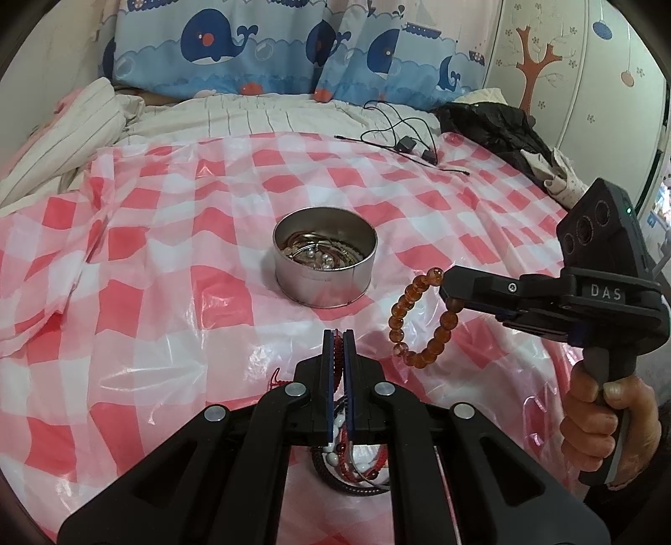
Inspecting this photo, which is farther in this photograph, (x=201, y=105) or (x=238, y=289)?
(x=201, y=105)

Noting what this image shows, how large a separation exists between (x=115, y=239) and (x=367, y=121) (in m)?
0.756

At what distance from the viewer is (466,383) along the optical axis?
18.5cm

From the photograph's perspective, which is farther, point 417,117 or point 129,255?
point 417,117

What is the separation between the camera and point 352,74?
0.728 metres

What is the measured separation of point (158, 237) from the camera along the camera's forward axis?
0.218m

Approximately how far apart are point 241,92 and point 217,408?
1026 millimetres

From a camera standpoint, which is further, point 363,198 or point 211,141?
point 211,141

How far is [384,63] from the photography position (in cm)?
71.0

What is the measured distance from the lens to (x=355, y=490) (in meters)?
0.112

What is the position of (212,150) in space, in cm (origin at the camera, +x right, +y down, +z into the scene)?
(-23.2, -23.6, 41.7)

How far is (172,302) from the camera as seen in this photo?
0.538 feet

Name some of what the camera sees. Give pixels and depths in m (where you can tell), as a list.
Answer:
- red cord bracelet [338, 362]
- red-checked plastic sheet [167, 327]: 0.154 m
- round silver tin [325, 261]: 0.264 m

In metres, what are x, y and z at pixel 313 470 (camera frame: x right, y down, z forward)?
(-0.012, 0.117, 0.122)

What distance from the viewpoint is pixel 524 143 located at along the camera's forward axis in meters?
0.614

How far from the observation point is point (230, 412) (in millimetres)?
68

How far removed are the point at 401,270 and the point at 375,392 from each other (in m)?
0.201

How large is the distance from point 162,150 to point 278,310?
432 mm
